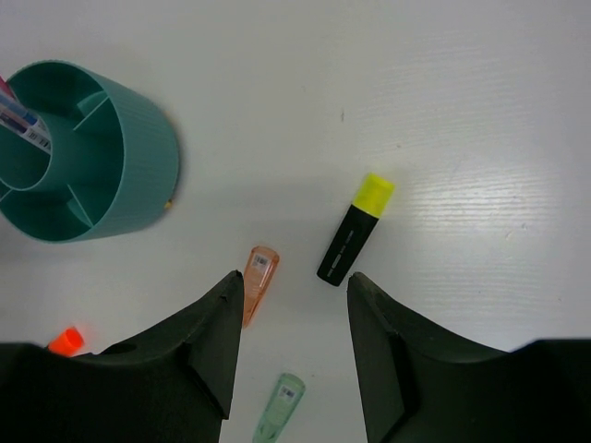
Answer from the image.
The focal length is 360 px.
In a left-right mirrored copy of the photo, which side of the orange-capped marker at column 68, row 341 is the yellow-capped pen at column 370, row 202 on, left or right? Return JSON. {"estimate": "left"}
If you read the image row by row starting at the top edge, which of the yellow-capped pen at column 370, row 202 or the green highlighter at column 288, row 392 comes up first? Return JSON. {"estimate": "the yellow-capped pen"}
If I drag the orange-capped marker at column 68, row 341 straight away from the green highlighter at column 288, row 392, which way does it move in the image, left or right? Return JSON. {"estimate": "left"}
Scanning this photo from top to bottom, which do you reach first, the green highlighter at column 288, row 392 or the yellow-capped pen at column 370, row 202? Return JSON. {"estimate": "the yellow-capped pen"}
